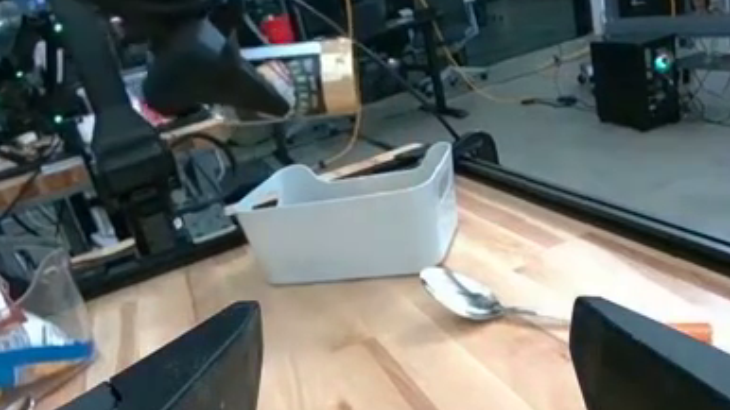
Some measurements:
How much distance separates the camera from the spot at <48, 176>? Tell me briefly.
Estimated at 169.1 centimeters.

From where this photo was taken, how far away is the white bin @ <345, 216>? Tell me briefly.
Looks like 52.7 centimeters.

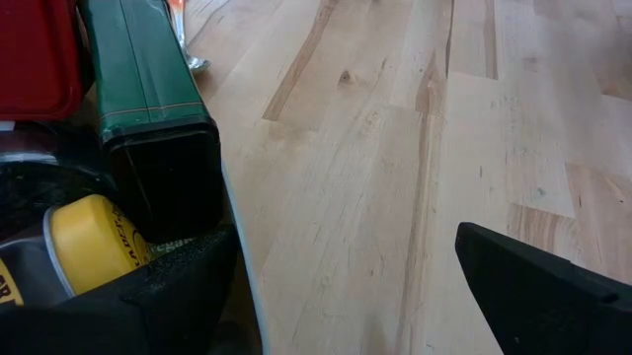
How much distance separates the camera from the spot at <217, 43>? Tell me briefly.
Estimated at 28.3 centimeters.

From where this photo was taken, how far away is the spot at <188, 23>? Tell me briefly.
Looks like 30.1 centimeters.

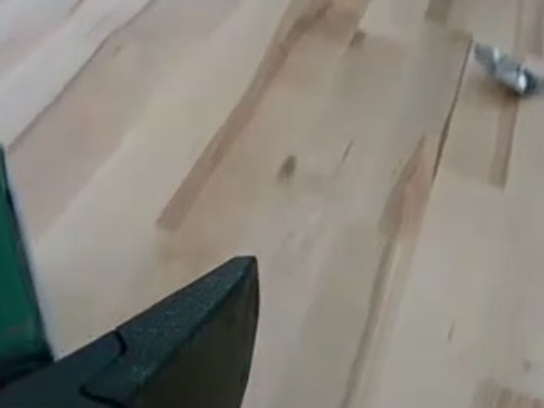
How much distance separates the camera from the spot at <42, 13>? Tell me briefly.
Estimated at 41.4 centimeters.

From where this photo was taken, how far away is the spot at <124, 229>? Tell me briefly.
Looks like 30.6 centimeters.

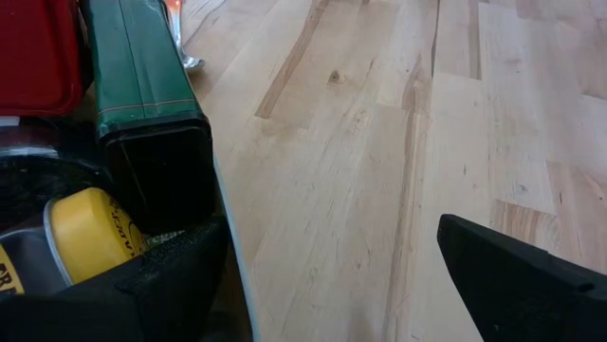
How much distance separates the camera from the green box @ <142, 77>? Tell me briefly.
Estimated at 8.3 centimeters.

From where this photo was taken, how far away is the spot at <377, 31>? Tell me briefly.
Looks like 31.4 centimeters.

